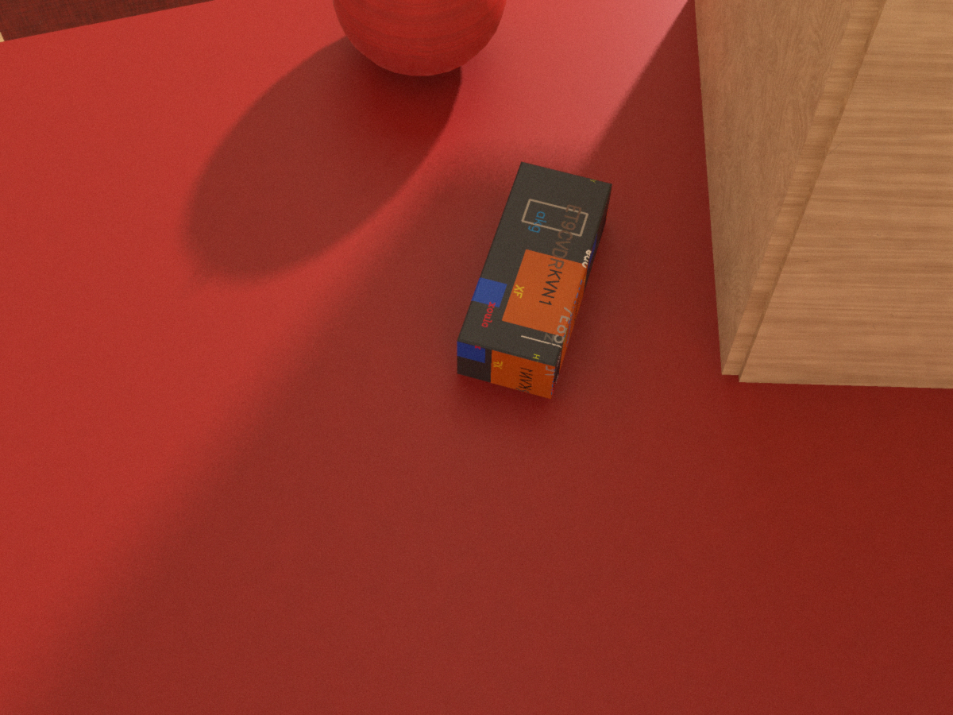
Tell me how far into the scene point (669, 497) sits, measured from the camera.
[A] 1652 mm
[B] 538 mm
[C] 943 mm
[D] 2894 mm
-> B
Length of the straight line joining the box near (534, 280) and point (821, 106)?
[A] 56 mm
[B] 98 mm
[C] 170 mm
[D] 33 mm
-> C
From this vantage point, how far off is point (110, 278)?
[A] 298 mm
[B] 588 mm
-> B
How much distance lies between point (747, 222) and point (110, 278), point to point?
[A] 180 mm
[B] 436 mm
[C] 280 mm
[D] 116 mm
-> C
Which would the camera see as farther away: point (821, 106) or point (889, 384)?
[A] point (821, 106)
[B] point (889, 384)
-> B
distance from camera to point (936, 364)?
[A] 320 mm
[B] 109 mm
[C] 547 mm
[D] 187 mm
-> C
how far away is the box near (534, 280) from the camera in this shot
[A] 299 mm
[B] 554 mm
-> B
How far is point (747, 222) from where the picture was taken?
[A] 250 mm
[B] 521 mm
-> B
